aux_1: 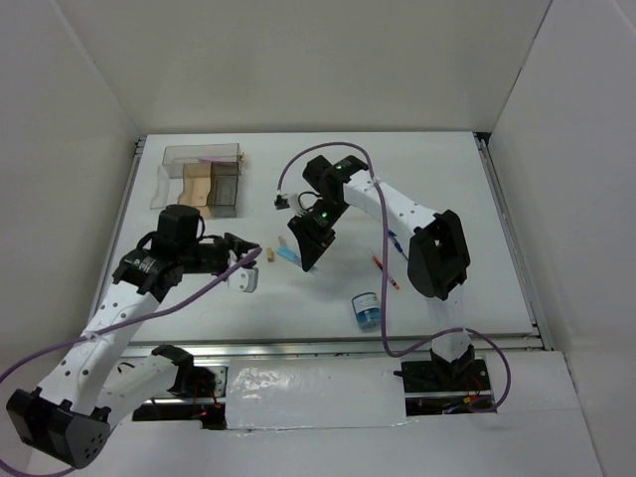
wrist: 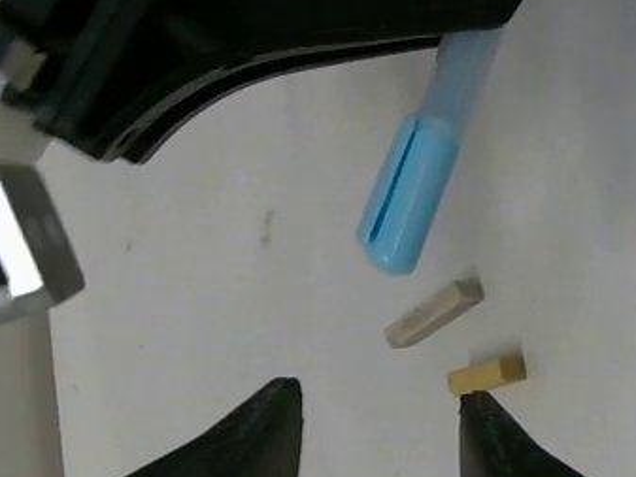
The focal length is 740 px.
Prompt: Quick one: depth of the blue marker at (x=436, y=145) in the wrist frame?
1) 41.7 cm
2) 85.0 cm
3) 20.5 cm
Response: 3) 20.5 cm

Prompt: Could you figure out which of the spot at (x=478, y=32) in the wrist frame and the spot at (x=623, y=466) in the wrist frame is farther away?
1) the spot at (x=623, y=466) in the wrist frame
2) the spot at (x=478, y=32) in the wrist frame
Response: 1) the spot at (x=623, y=466) in the wrist frame

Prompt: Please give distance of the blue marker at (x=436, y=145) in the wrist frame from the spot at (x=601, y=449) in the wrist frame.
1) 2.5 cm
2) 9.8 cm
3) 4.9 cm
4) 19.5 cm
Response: 4) 19.5 cm

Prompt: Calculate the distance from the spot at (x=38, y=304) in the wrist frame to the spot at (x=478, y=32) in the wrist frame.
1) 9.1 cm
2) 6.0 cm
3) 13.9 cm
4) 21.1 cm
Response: 3) 13.9 cm

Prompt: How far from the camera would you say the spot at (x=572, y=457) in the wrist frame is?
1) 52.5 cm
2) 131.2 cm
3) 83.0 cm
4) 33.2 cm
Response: 4) 33.2 cm

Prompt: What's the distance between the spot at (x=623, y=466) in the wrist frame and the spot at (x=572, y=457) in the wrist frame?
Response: 2.6 cm.

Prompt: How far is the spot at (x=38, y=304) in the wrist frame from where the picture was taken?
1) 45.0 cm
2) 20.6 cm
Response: 2) 20.6 cm

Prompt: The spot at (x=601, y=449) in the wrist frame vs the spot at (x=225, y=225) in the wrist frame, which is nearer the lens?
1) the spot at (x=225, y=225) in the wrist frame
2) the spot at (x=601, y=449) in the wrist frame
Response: 2) the spot at (x=601, y=449) in the wrist frame

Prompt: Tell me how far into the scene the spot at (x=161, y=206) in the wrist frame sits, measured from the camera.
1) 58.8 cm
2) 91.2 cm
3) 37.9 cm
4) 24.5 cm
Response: 1) 58.8 cm

